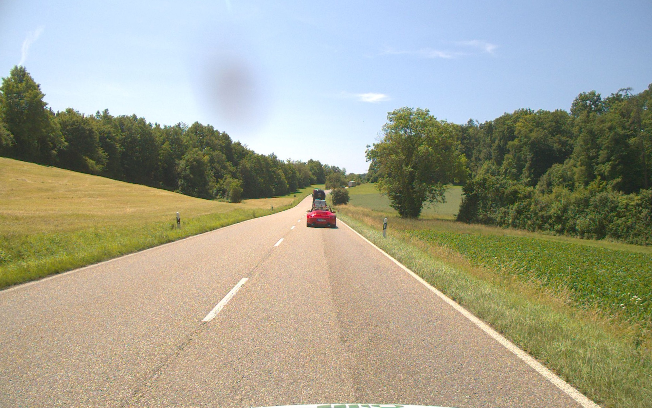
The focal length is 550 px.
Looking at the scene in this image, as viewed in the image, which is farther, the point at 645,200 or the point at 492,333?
the point at 645,200

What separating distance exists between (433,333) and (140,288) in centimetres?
536

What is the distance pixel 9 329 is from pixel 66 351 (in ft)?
4.41

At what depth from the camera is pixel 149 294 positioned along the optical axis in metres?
8.85

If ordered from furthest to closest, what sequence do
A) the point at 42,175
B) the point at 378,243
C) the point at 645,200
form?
the point at 645,200 > the point at 42,175 > the point at 378,243

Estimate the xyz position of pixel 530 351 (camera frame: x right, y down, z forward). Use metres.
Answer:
(2.13, 1.53, 5.86)

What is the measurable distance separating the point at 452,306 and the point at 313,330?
2802mm

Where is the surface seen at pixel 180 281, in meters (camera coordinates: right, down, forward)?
(-2.83, 1.45, 10.33)

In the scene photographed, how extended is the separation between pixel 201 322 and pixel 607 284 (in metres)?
19.1

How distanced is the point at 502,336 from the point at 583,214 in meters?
79.8

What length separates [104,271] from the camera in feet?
37.9

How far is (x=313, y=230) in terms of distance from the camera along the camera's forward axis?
99.8ft

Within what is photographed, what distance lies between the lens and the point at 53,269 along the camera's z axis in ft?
35.7

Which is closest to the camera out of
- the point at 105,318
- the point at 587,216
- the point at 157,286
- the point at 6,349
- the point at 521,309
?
the point at 6,349

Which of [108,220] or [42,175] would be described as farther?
[42,175]

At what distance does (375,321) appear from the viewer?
7.24 metres

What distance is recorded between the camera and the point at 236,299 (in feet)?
28.7

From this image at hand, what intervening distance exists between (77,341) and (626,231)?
258 ft

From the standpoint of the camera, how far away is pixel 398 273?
12.3 metres

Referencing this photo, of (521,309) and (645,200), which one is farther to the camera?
(645,200)

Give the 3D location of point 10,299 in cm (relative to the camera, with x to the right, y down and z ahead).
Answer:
(-482, 141, 822)

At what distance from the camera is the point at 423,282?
35.8 ft

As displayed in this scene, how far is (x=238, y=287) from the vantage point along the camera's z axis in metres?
9.86
